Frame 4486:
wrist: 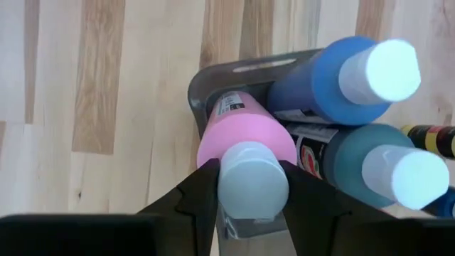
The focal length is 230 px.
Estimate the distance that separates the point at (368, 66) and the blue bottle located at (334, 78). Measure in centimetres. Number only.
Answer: 2.5
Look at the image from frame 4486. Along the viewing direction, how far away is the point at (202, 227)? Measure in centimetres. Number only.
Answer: 6.8
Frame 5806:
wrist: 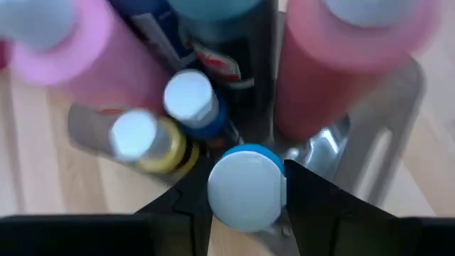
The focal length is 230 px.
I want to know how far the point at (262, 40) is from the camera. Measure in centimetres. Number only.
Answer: 11.5
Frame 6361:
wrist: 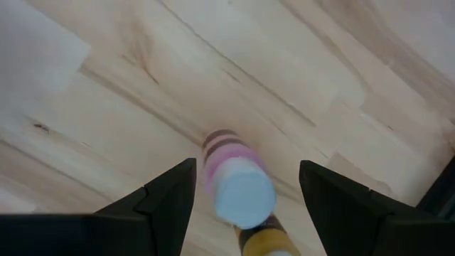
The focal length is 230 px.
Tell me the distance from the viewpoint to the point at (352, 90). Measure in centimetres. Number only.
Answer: 20.2
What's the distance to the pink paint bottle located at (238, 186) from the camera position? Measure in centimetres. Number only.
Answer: 12.1
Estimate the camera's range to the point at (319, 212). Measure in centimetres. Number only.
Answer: 8.7
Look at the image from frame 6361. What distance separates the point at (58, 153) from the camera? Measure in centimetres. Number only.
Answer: 18.0
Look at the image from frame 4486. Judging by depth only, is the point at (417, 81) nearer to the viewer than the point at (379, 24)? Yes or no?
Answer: Yes.
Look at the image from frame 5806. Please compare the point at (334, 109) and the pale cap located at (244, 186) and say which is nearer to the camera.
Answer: pale cap located at (244, 186)
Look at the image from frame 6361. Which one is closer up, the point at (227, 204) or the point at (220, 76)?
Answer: point at (227, 204)
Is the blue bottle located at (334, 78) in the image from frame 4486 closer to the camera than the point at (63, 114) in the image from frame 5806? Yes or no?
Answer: Yes.
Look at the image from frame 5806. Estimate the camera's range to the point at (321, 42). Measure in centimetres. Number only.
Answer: 8.0
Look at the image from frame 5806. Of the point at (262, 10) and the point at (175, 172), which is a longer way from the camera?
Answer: point at (175, 172)
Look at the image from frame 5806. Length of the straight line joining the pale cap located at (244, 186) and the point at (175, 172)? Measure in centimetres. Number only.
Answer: 9.3
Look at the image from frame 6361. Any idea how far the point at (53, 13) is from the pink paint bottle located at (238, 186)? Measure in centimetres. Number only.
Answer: 18.0
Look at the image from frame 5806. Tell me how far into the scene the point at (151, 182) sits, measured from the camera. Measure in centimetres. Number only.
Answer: 22.2
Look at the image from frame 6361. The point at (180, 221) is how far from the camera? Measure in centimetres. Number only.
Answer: 8.2
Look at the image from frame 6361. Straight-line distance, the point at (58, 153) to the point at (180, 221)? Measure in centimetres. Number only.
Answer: 15.3
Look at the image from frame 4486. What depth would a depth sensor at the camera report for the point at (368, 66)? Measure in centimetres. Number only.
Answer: 9.9
